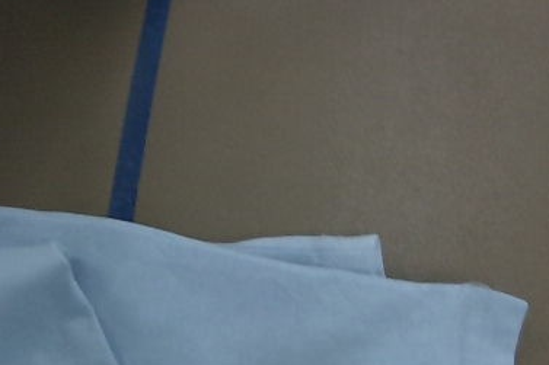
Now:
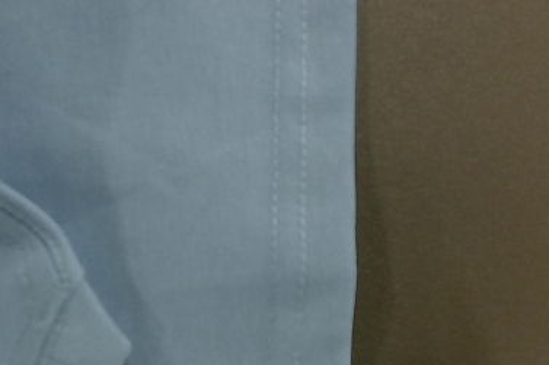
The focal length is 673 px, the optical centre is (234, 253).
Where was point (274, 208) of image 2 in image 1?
out of view
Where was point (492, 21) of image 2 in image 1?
out of view
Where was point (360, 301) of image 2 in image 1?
out of view
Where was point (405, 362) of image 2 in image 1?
out of view
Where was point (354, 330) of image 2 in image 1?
out of view
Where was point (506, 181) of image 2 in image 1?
out of view
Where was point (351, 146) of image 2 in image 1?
out of view
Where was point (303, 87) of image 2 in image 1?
out of view
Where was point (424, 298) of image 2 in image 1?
out of view
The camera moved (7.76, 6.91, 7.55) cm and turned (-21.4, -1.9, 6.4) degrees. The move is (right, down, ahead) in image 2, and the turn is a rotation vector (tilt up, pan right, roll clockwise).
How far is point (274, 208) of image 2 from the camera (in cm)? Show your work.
In image 1: out of view, so can't triangulate
Estimated depth ≈ 15.1 cm
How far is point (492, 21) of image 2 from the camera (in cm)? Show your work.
In image 1: out of view, so can't triangulate
Estimated depth ≈ 15.8 cm
